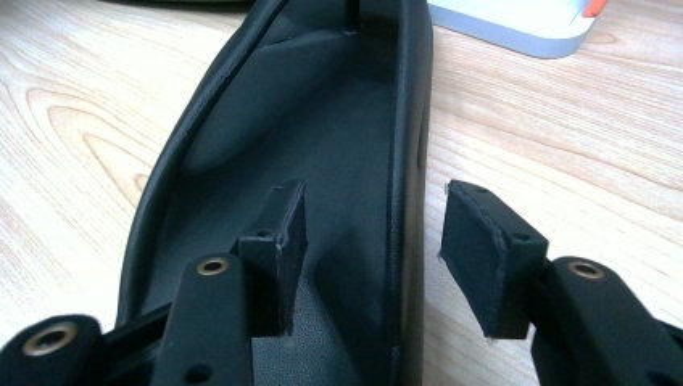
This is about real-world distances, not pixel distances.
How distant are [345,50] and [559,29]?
0.395 ft

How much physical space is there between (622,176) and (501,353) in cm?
9.9

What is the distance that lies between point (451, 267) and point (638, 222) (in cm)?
9.8

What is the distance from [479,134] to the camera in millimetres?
171

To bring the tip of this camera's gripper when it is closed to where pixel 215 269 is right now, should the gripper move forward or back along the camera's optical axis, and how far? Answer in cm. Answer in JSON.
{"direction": "back", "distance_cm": 4.3}

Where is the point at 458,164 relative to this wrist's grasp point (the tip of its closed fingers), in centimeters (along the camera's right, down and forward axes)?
(4.5, -1.9, 4.9)

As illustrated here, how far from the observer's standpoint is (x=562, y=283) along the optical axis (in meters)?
0.062

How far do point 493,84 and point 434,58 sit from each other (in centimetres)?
3.8

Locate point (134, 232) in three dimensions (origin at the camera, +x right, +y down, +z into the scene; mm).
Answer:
(-81, 16, 137)

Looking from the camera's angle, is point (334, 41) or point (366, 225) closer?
point (366, 225)

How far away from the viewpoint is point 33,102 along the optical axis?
210mm

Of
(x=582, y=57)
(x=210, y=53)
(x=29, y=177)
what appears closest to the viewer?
(x=29, y=177)

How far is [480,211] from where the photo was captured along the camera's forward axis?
8.2cm

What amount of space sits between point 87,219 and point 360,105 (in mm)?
140

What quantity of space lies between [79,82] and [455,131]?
228mm

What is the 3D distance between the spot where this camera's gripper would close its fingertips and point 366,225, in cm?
2.4

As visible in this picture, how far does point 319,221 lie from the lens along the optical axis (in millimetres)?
142

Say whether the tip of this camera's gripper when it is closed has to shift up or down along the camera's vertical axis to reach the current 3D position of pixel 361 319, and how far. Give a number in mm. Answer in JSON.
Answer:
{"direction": "down", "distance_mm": 32}

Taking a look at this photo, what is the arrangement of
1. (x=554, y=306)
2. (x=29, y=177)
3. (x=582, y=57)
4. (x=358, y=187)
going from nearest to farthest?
1. (x=554, y=306)
2. (x=358, y=187)
3. (x=29, y=177)
4. (x=582, y=57)

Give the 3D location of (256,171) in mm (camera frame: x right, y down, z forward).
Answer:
(-40, -10, 165)

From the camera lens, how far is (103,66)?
0.739 feet

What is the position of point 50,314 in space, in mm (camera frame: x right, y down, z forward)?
(-113, 48, 136)

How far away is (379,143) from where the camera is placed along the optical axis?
0.549 feet

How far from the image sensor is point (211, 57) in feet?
0.731

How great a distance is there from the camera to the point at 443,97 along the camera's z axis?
0.187m

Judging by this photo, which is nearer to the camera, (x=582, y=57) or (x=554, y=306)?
(x=554, y=306)

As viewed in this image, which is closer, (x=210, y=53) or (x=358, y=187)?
(x=358, y=187)
